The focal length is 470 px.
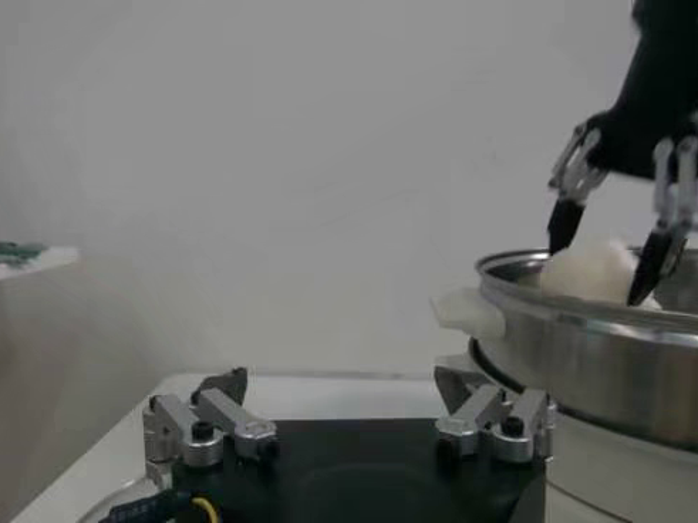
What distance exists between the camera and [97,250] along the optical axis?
70.8 centimetres

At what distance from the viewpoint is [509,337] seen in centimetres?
31.3

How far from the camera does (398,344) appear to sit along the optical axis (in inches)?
27.89

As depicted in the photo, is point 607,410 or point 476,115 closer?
point 607,410

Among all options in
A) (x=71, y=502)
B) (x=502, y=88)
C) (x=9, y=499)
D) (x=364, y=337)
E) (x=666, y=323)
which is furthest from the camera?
(x=9, y=499)

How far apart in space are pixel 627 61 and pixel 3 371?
1057 mm

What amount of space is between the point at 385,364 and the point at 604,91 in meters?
0.480

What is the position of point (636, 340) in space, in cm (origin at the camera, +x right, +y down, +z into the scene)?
(14.9, 4.1, 25.1)

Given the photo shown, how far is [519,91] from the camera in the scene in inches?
25.33

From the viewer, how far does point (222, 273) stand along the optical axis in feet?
2.312

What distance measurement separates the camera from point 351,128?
66.2 centimetres

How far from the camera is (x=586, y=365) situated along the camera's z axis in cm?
26.8

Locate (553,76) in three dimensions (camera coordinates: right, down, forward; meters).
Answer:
(0.271, -0.246, 0.638)

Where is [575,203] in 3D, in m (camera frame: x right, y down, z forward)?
(0.176, -0.045, 0.376)

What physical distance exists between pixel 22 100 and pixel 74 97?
0.285 feet

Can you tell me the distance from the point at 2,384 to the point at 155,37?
62.6 centimetres

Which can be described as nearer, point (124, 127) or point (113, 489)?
point (113, 489)

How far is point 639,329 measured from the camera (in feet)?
0.823

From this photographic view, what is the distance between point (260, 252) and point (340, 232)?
0.124m

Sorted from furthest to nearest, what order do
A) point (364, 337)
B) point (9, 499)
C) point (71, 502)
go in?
point (9, 499) → point (364, 337) → point (71, 502)

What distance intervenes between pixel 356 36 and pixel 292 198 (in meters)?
0.238

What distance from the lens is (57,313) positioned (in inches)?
28.63

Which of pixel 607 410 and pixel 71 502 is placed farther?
pixel 71 502
